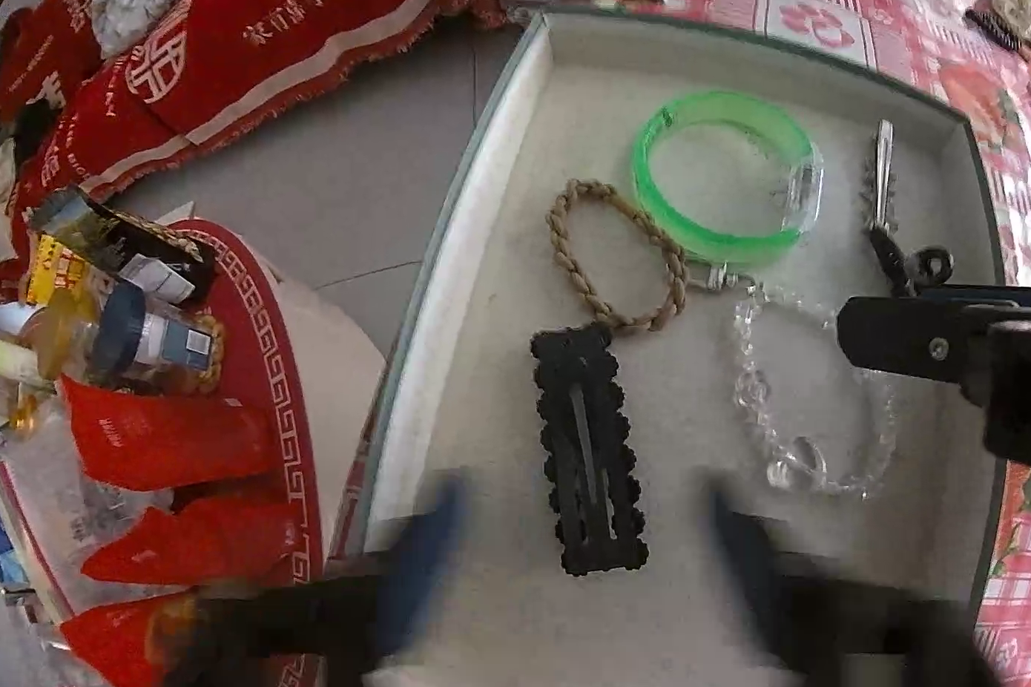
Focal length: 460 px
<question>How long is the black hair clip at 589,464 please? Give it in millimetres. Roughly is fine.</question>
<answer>~79 mm</answer>
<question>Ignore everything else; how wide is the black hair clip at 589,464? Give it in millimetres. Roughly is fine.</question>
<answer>~25 mm</answer>
